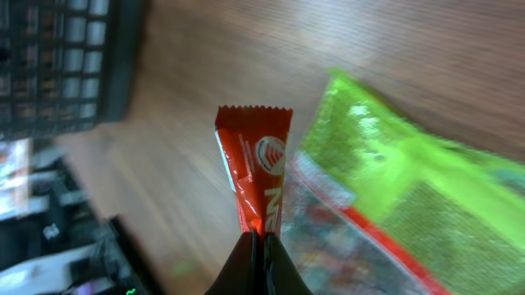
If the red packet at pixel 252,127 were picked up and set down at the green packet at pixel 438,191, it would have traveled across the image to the right.
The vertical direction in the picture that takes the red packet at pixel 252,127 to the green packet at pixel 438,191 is down.
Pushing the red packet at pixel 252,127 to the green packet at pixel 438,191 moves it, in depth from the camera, farther
